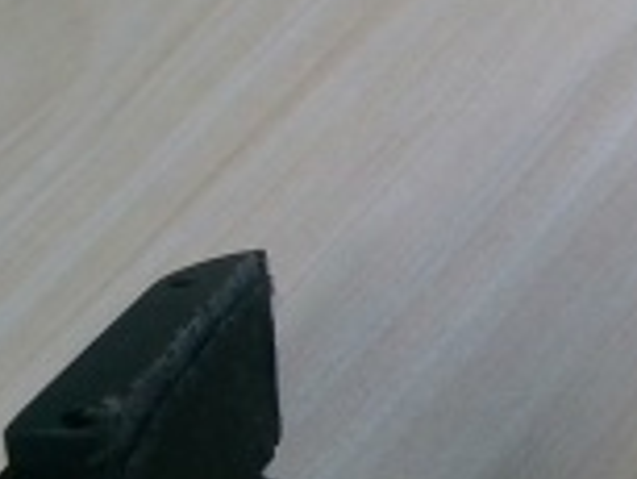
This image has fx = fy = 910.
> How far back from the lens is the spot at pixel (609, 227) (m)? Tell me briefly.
Along the camera's viewing axis, the spot at pixel (609, 227) is 0.147 meters out.
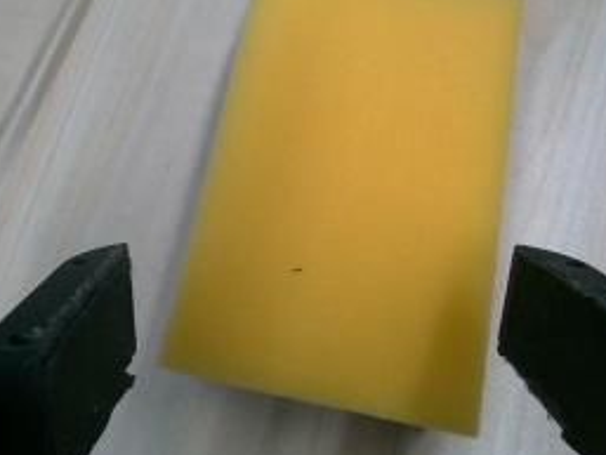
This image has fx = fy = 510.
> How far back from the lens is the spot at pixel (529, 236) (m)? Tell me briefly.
Along the camera's viewing axis, the spot at pixel (529, 236) is 0.152 meters out.
